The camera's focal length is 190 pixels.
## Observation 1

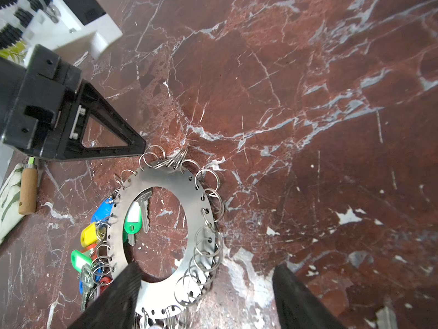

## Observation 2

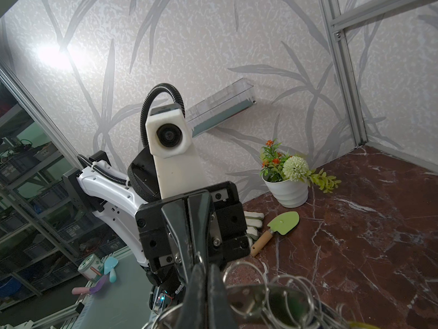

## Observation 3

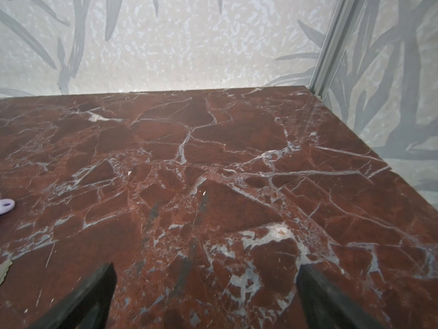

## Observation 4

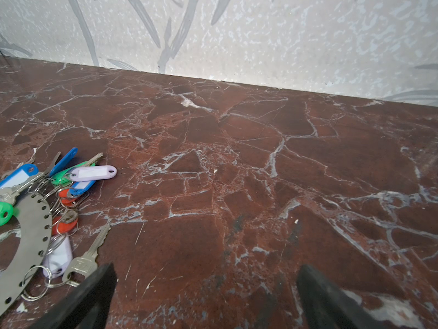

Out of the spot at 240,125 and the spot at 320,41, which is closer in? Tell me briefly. That's the spot at 240,125.
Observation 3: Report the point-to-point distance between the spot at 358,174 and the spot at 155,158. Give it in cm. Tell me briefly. About 26.6 centimeters.
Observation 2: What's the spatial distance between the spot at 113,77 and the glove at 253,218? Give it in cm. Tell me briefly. Straight line: 68.4 centimeters.
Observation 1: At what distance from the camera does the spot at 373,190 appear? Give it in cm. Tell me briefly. It's roughly 12.7 centimeters from the lens.
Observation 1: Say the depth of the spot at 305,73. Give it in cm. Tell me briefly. Close to 16.3 centimeters.
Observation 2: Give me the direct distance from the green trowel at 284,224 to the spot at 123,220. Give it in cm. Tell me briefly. About 45.2 centimeters.
